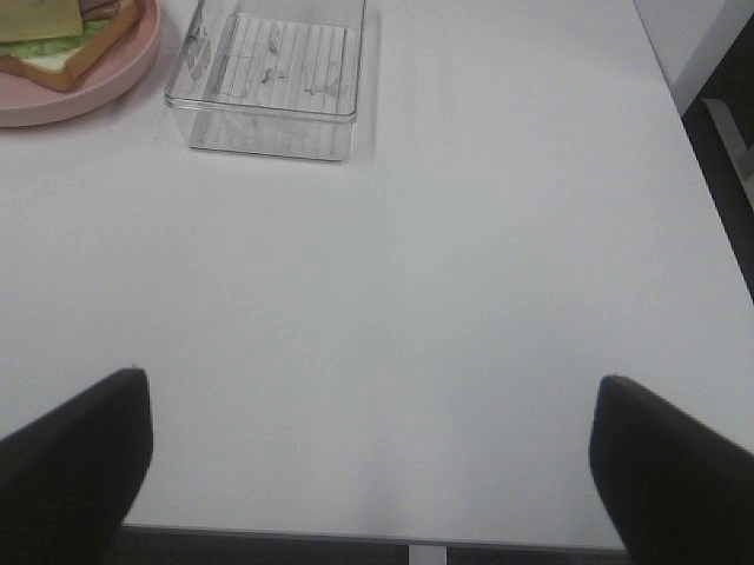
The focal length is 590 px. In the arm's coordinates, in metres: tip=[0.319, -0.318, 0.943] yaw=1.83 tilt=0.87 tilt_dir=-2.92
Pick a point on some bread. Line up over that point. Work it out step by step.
Bread: pixel (55, 71)
Going straight down, the gripper lands at: (348, 518)
Offset right in the image ≈ -0.219 m
Offset up in the image ≈ 0.304 m
Image right, in the arm's axes = (cos(yaw), sin(yaw)) = (cos(1.83), sin(1.83)) = (-0.256, 0.967)
Image up, in the arm's axes = (-sin(yaw), cos(yaw)) = (-0.967, -0.256)
Move = offset right * image right + offset up * image up = -0.219 * (-0.256, 0.967) + 0.304 * (-0.967, -0.256) = (-0.238, -0.290) m
Goal = tip + move = (0.319, -0.318) + (-0.238, -0.290) = (0.081, -0.608) m
Distance to move = sqrt((-0.238)^2 + (-0.290)^2) = 0.375 m
Already lined up (within 0.02 m)? 0.375 >= 0.02, so no
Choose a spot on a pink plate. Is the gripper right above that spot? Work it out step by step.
Pink plate: pixel (27, 102)
Going straight down, the gripper lands at: (348, 518)
Offset right in the image ≈ -0.242 m
Offset up in the image ≈ 0.288 m
Image right, in the arm's axes = (cos(yaw), sin(yaw)) = (cos(1.83), sin(1.83)) = (-0.256, 0.967)
Image up, in the arm's axes = (-sin(yaw), cos(yaw)) = (-0.967, -0.256)
Move = offset right * image right + offset up * image up = -0.242 * (-0.256, 0.967) + 0.288 * (-0.967, -0.256) = (-0.217, -0.308) m
Goal = tip + move = (0.319, -0.318) + (-0.217, -0.308) = (0.102, -0.626) m
Distance to move = sqrt((-0.217)^2 + (-0.308)^2) = 0.377 m
Lined up (within 0.02 m)? 0.377 >= 0.02, so no
